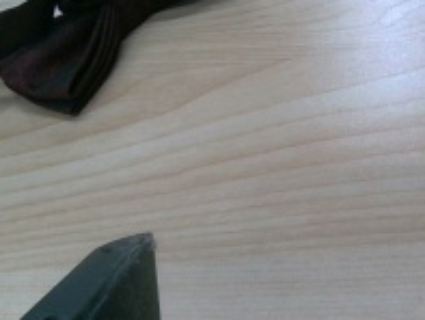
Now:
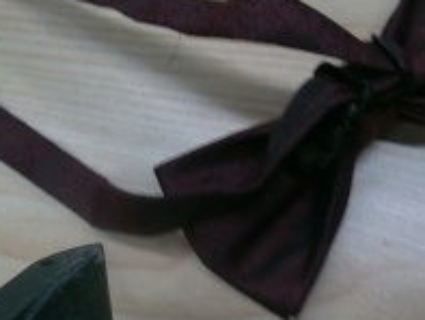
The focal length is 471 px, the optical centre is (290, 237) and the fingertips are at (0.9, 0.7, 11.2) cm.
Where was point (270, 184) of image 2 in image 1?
[57, 25]
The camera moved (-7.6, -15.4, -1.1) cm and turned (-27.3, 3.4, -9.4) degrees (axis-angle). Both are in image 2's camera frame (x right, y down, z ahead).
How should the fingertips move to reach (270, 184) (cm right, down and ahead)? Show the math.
In image 1: (57, 25)
Lens distortion: small
Corrected for the turn = (57, 25) rotated by (27.3, -3.4, 9.4) degrees = (-27, -448)
Shift in y = -448 - 184 = -632 px
Pixels from centre = -448 - 237 = -685 px
Depth = (focal length * move down - pixels from centre * move ahead) / shift = (471 * (-15.4) - (-685) * (-1.1)) / (-632) = (-7253.4 - 753.5) / (-632) = -8006.9 / (-632) = 12.7 cm
Right of the camera = (x - centre x) * depth / focal length = (270 - 290) * 12.7 / 471 = -0.5 cm
Down from the camera = (y - centre y) * depth / focal length = (184 - 237) * 12.7 / 471 = -1.4 cm
From the fingertips = (right, down, depth) - fingertips = (-0.5, -1.4, 12.7) - (0.9, 0.7, 11.2) = (-1.4, -2.1, 1.5) cm
Between the fingers? no
